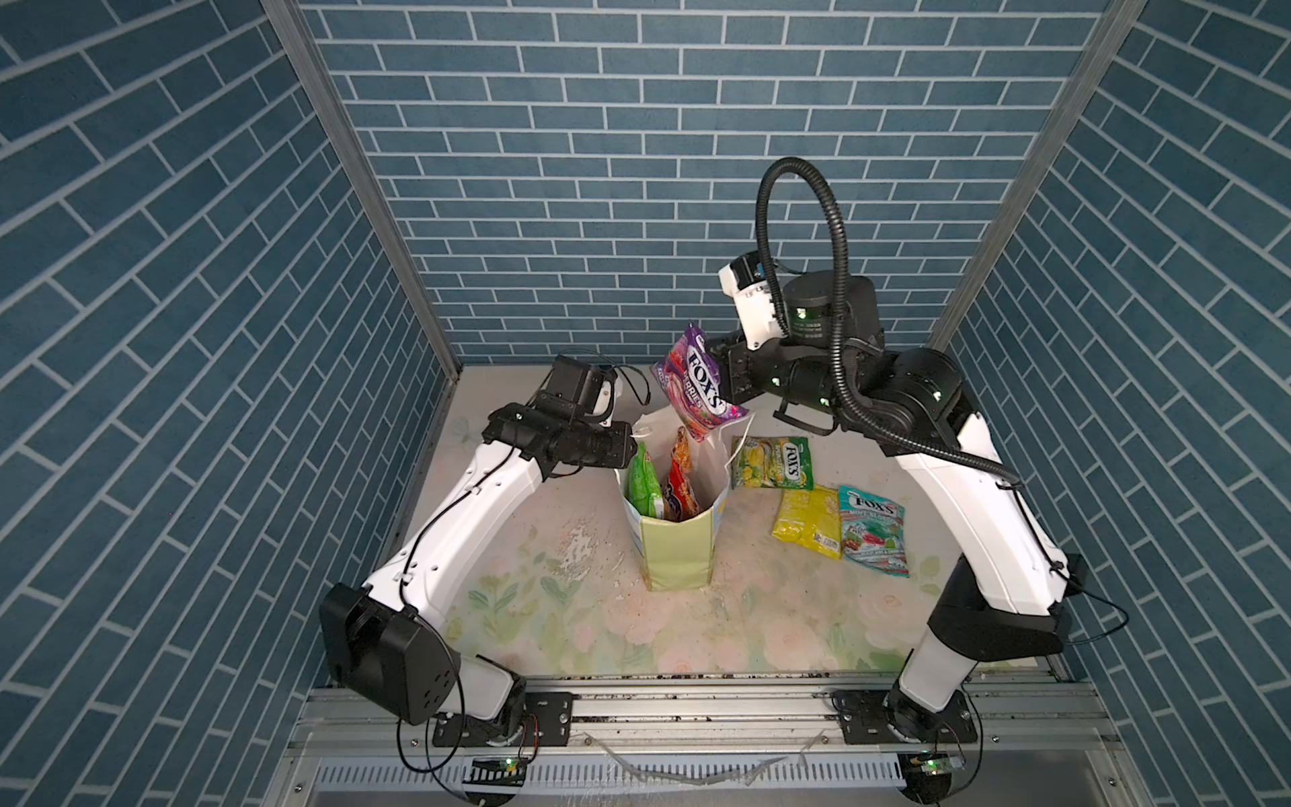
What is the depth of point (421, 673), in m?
0.416
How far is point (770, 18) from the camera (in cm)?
72.4
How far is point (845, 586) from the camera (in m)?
0.894
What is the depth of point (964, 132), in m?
0.851
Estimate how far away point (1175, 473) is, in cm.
65.4
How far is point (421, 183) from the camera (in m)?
0.913
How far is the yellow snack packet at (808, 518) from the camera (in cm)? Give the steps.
Edge pixels: (775, 512), (842, 524)
Actual span ~ 12.6 cm
Span in pixels = sqrt((842 - 775)**2 + (524 - 512)**2) = 68 px
Focal length ~ 500 px
Depth = focal length * actual span / span in pixels = 500 * 12.6 / 68 = 92.6 cm
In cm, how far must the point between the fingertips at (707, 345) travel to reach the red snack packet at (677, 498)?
34.4
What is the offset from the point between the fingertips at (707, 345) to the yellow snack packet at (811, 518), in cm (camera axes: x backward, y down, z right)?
-34.2, 28.4, 22.4
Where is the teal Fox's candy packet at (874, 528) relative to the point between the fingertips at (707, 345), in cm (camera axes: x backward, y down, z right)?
-30.7, 29.6, 32.8
